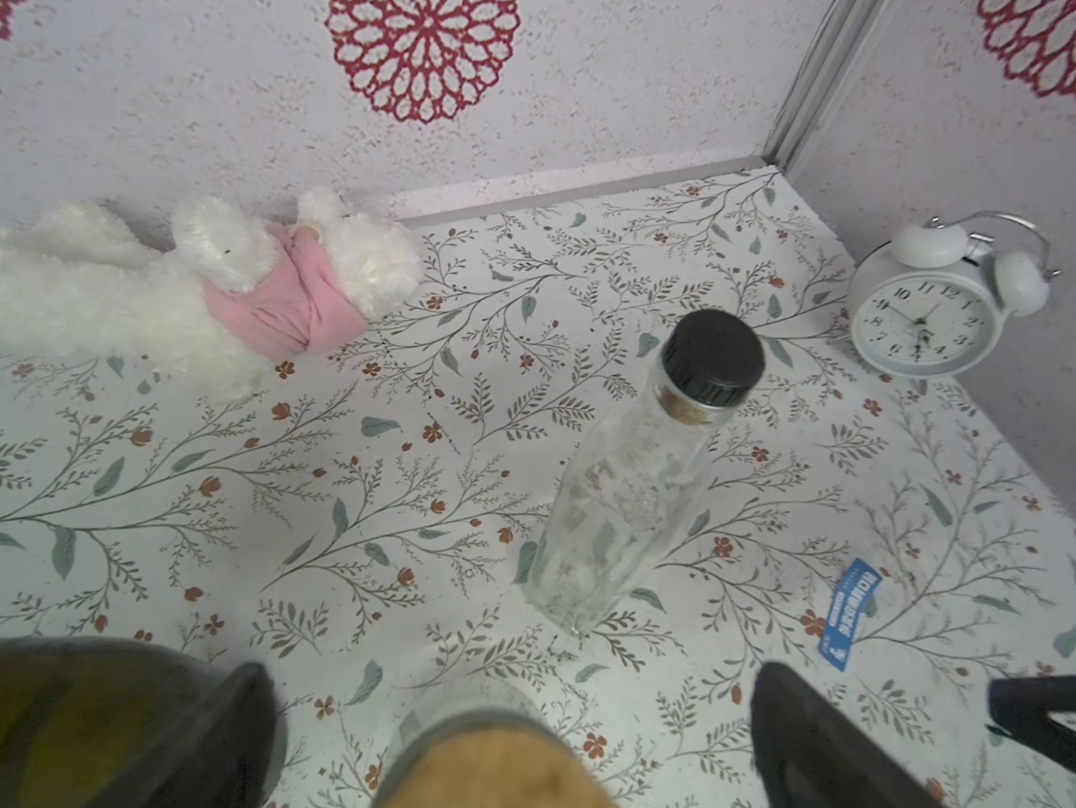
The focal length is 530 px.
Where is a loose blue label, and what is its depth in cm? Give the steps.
Position in the image: (850, 614)
Endpoints: (827, 661), (867, 563)
Apparent span = √((867 − 827)² + (661 − 563)²) = 106 px
Real span ≈ 7.5 cm
Distance from the camera = focal length × real span ÷ apparent span = 530 × 7.5 ÷ 106 = 37.5 cm
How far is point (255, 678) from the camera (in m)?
0.09
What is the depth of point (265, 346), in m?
0.40
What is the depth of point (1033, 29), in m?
0.44
